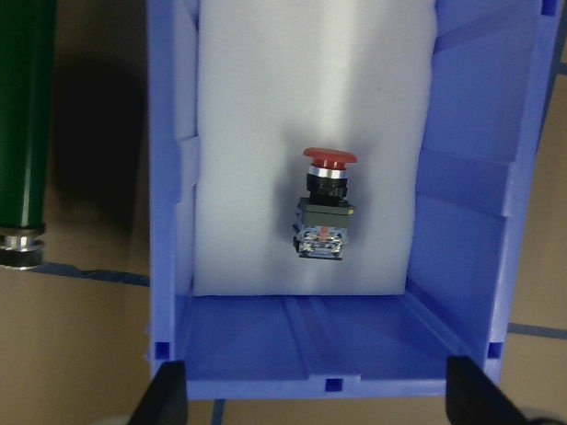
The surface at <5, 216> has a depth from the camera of 11 inches.
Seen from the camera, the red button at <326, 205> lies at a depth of 12 inches.
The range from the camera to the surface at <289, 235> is 13 inches.
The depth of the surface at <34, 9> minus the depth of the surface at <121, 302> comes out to -4 inches.
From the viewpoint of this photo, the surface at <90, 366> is 14 inches away.
